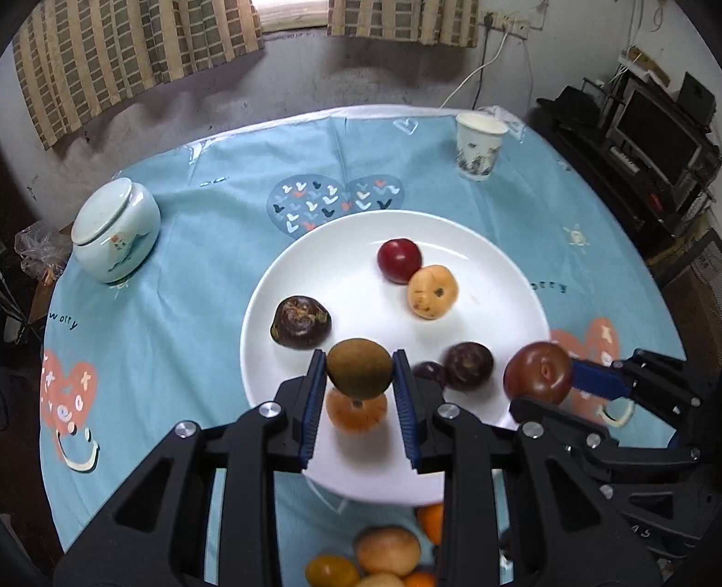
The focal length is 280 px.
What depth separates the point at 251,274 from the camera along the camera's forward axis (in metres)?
0.268

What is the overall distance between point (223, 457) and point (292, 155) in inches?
15.43

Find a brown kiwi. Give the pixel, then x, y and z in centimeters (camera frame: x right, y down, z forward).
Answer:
(360,368), at (0.0, 2.9, 10.9)

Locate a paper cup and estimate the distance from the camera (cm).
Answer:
(479, 146), 30.5 cm

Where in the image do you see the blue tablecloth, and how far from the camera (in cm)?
(183, 287), 25.7 cm

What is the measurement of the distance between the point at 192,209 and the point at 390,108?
1.235ft

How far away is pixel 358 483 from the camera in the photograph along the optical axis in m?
0.157

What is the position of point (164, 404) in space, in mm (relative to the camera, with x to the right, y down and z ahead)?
(-177, 102, 196)

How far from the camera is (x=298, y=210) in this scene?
0.310 meters

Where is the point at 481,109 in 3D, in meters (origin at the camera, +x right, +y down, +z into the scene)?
(0.270, -0.405, 0.491)

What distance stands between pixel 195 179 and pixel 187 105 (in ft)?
2.018

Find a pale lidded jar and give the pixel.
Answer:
(114, 229)

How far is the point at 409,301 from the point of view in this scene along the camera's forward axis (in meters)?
0.230

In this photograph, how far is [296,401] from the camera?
0.085m

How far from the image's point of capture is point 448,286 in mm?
229

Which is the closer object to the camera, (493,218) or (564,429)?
(564,429)

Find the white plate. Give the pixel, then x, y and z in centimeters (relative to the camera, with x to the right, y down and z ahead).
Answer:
(349,259), at (-1.1, -3.2, 26.5)

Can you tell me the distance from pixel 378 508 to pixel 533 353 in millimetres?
157

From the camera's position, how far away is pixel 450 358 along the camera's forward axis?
20.4cm

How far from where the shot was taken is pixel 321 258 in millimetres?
257

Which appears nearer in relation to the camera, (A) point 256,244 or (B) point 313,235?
(B) point 313,235

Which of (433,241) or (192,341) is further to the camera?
(433,241)
